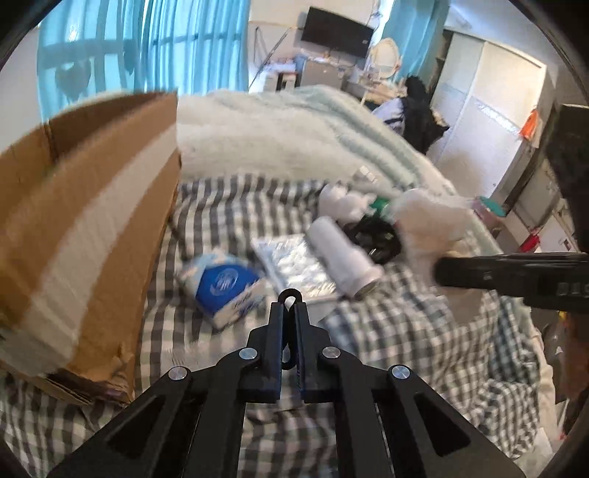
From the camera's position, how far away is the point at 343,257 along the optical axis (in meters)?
0.23

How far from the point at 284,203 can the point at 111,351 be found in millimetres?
255

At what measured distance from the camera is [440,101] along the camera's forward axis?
1.81 metres

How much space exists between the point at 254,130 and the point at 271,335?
1.474 ft

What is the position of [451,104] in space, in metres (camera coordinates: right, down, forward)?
(1.912, -1.703, 1.675)

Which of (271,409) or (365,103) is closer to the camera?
(271,409)

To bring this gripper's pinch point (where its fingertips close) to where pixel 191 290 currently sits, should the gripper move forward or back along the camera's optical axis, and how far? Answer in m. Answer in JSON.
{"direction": "forward", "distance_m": 0.035}

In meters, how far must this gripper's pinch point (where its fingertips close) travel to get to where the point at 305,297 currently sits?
0.07

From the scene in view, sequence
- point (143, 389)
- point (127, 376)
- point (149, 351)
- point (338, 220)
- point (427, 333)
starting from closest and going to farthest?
point (127, 376), point (143, 389), point (149, 351), point (427, 333), point (338, 220)

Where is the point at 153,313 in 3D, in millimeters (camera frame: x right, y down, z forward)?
(-116, 54, 168)

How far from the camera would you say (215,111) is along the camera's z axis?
18.49 inches

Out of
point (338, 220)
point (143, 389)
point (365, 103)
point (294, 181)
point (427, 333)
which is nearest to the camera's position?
point (143, 389)

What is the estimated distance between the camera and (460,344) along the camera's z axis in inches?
7.27

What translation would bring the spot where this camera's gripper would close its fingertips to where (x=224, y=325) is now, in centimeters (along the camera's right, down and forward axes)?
(-4.4, 1.8, 2.1)

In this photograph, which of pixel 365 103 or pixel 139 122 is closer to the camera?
pixel 139 122

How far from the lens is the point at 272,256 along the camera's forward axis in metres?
0.23

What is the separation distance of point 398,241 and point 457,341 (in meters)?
0.14

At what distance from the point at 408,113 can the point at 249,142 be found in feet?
5.48

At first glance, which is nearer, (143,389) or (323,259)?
(143,389)

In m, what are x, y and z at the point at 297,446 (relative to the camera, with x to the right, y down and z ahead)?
(0.008, 0.140, 0.118)

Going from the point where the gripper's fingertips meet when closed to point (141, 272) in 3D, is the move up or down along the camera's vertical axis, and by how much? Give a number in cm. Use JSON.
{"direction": "up", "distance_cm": 2.0}

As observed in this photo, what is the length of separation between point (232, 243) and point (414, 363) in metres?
0.22

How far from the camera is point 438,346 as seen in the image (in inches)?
6.97

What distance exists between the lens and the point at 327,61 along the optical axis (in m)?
1.48

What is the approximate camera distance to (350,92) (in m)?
1.84

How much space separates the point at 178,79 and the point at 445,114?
9.687ft

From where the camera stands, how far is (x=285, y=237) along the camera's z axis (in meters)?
0.26
